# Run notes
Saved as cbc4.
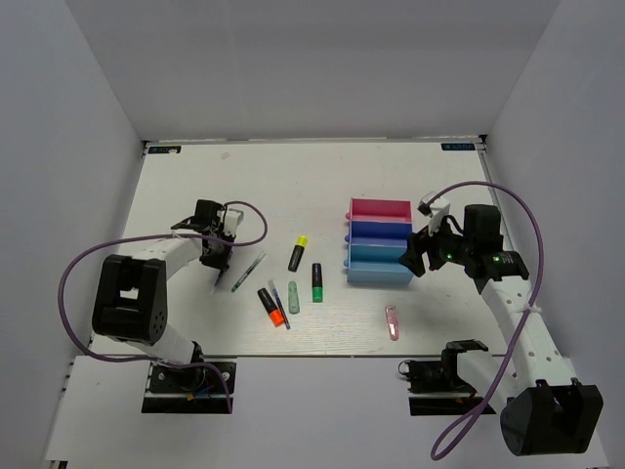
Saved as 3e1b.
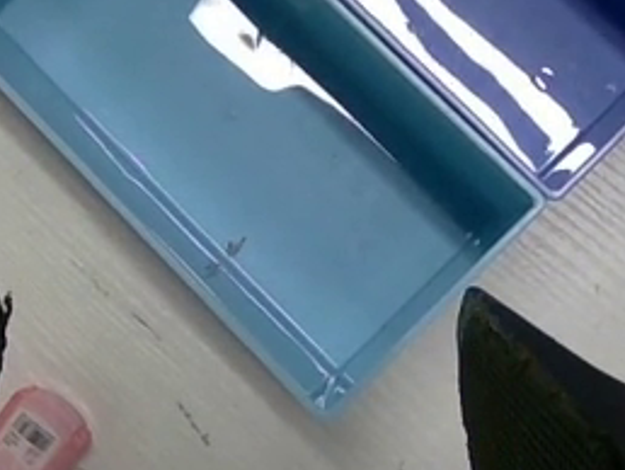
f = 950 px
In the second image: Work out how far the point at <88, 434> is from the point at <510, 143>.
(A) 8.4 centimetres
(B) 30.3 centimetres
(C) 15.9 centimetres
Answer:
(C) 15.9 centimetres
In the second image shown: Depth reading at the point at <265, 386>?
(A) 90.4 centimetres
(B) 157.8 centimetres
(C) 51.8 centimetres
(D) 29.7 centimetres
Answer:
(D) 29.7 centimetres
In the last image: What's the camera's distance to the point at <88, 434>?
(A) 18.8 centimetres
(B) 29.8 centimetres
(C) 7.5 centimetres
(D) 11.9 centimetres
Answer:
(B) 29.8 centimetres
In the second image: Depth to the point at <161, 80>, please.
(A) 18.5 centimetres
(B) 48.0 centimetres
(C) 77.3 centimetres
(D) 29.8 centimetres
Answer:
(D) 29.8 centimetres
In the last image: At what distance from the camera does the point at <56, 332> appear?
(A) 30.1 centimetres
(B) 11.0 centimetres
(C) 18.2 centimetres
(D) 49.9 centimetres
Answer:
(A) 30.1 centimetres
